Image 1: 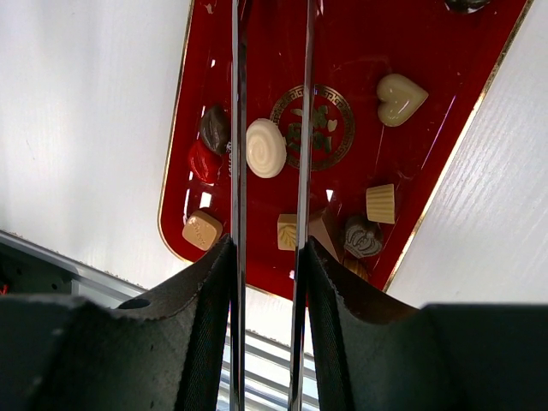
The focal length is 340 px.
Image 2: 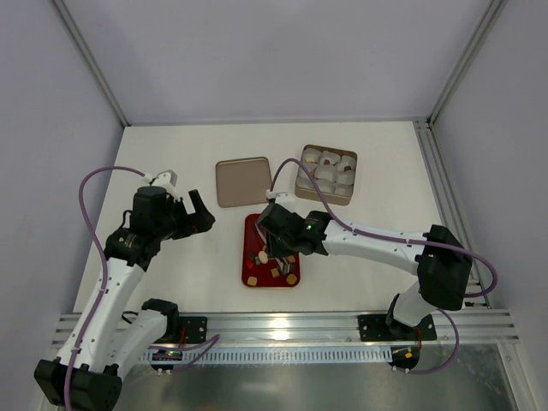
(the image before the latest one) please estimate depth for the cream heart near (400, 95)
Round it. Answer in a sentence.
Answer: The cream heart near (400, 95) sits 0.19 m from the camera.
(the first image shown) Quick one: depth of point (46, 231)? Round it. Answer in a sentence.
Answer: The distance from the camera to point (46, 231) is 0.30 m.
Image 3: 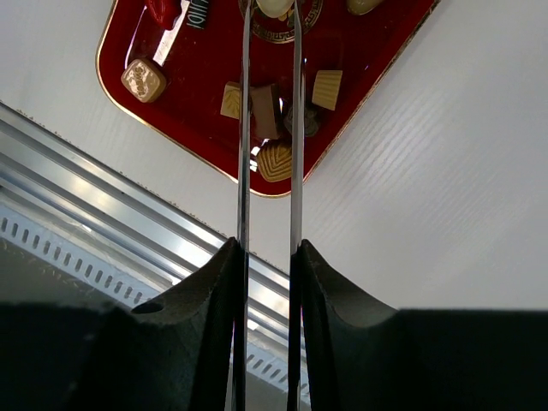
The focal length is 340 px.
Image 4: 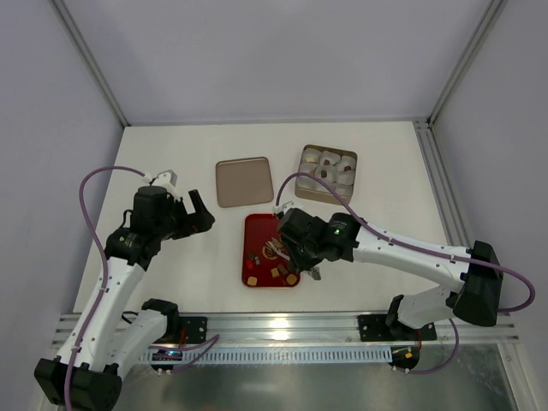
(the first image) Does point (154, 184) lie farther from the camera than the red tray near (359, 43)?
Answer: yes
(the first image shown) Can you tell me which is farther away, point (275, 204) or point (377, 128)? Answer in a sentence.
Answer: Out of point (275, 204) and point (377, 128), the one further from the camera is point (275, 204).
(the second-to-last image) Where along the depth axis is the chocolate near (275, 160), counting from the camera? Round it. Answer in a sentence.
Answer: The chocolate near (275, 160) lies at roughly 0.24 m from the camera.
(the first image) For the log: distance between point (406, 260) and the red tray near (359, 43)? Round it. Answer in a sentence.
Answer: Between point (406, 260) and the red tray near (359, 43), the distance is 0.14 m.
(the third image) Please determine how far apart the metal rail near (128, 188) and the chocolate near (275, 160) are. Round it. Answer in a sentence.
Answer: Measured point to point, the metal rail near (128, 188) and the chocolate near (275, 160) are 0.14 m apart.
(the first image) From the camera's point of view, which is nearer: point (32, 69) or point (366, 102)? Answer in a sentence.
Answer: When point (32, 69) and point (366, 102) are compared by distance to the camera, the closer is point (366, 102).
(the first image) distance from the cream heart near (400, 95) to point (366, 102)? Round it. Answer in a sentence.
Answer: The distance separating the cream heart near (400, 95) and point (366, 102) is roughly 0.02 m.
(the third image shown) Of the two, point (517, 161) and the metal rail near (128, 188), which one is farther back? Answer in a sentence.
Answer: Of point (517, 161) and the metal rail near (128, 188), the one sitting further away is the metal rail near (128, 188).
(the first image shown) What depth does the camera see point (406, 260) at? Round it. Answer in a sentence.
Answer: Seen from the camera, point (406, 260) lies at a depth of 0.23 m.
